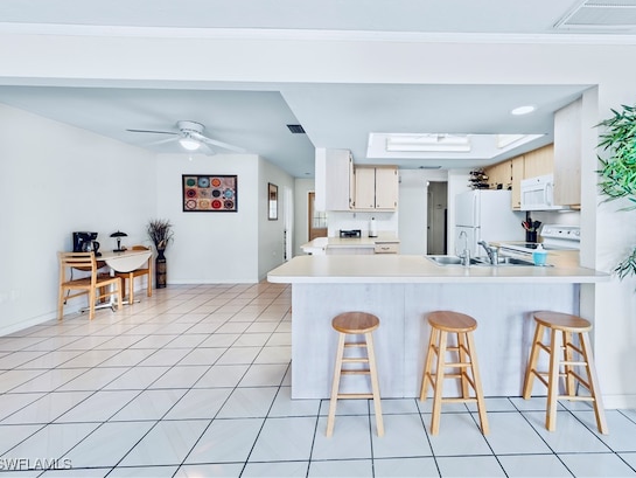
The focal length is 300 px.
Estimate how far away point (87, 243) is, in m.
3.623
